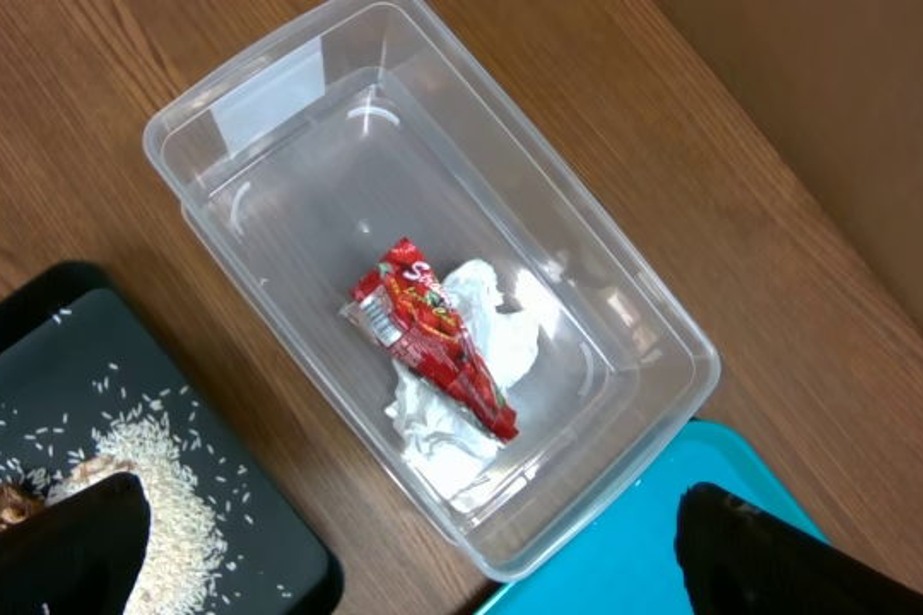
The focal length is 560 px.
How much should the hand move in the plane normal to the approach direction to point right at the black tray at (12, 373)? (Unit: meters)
To line the gripper up with the black tray at (12, 373) in its own frame, it should move 0.263 meters left and 0.122 meters down.
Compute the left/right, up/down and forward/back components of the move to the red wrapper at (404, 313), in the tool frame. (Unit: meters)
It's 0.007 meters left, 0.078 meters down and 0.231 meters forward in the gripper's frame.
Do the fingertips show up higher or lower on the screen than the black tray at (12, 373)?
In the photo, the fingertips appear lower than the black tray at (12, 373).
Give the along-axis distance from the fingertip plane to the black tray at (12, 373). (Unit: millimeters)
That'd be 231 millimeters.
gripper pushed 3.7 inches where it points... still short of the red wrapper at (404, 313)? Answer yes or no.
yes
